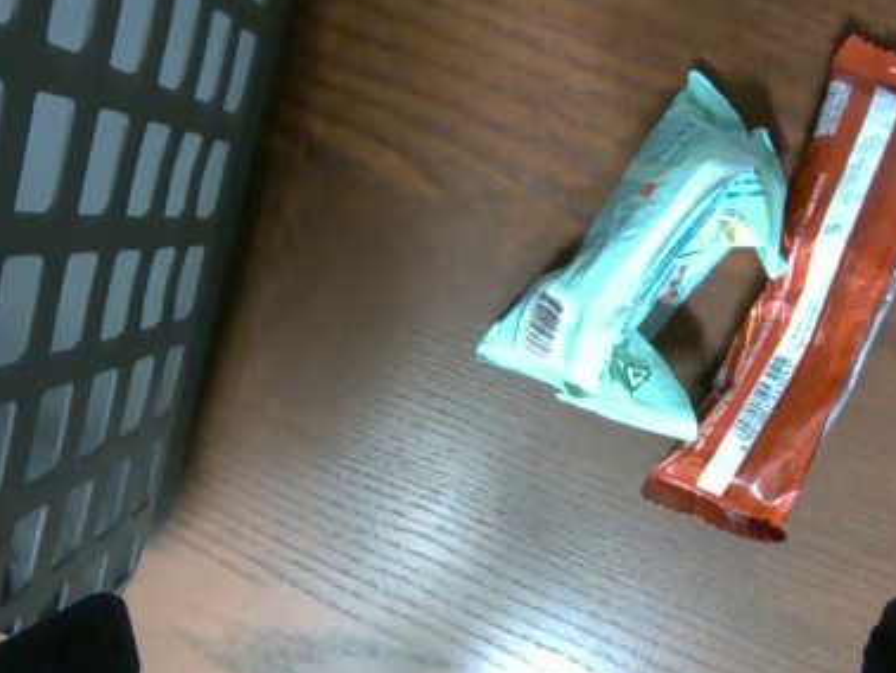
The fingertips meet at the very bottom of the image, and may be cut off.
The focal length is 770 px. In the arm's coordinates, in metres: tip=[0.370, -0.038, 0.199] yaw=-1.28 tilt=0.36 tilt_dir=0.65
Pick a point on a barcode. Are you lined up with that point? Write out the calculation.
Barcode: pixel (544, 309)
Where the gripper would land: (562, 394)
Offset right in the picture ≈ -0.005 m
Offset up in the picture ≈ 0.034 m
Picture right, in the arm's axes = (cos(yaw), sin(yaw)) = (cos(-1.28), sin(-1.28)) = (0.287, -0.958)
Picture up, in the arm's axes = (-sin(yaw), cos(yaw)) = (0.958, 0.287)
Move = offset right × picture right + offset up × picture up = -0.005 × (0.287, -0.958) + 0.034 × (0.958, 0.287) = (0.031, 0.015) m
Target = tip + move = (0.370, -0.038) + (0.031, 0.015) = (0.401, -0.023) m
Distance to move = √(0.031² + 0.015²) = 0.034 m
Lined up (within 0.02 m)? 0.034 ≥ 0.02, so no
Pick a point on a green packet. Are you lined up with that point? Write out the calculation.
Green packet: pixel (695, 202)
Where the gripper would land: (562, 394)
Offset right in the picture ≈ 0.042 m
Offset up in the picture ≈ 0.069 m
Picture right, in the arm's axes = (cos(yaw), sin(yaw)) = (cos(-1.28), sin(-1.28)) = (0.287, -0.958)
Picture up, in the arm's axes = (-sin(yaw), cos(yaw)) = (0.958, 0.287)
Move = offset right × picture right + offset up × picture up = 0.042 × (0.287, -0.958) + 0.069 × (0.958, 0.287) = (0.078, -0.020) m
Target = tip + move = (0.370, -0.038) + (0.078, -0.020) = (0.448, -0.058) m
Distance to move = √(0.078² + (-0.020)²) = 0.081 m
Lined up (within 0.02 m)? 0.081 ≥ 0.02, so no
